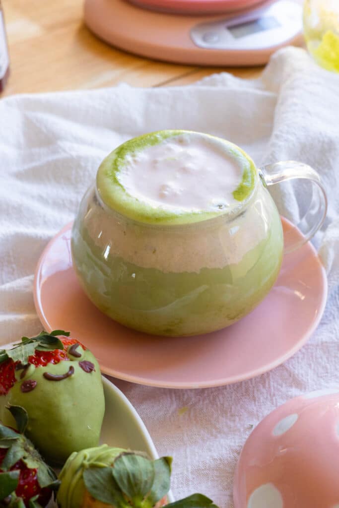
Question: What depth does the camera see the pink ceramic plate at? Use cm. A rough figure will do.
Answer: Close to 48cm.

Question: What depth does the camera see the green matcha rim at? Use cm. A rough figure will do.
Answer: Close to 45cm.

Question: What depth does the camera see the scale display screen at? Use cm. A rough figure will do.
Answer: Close to 76cm.

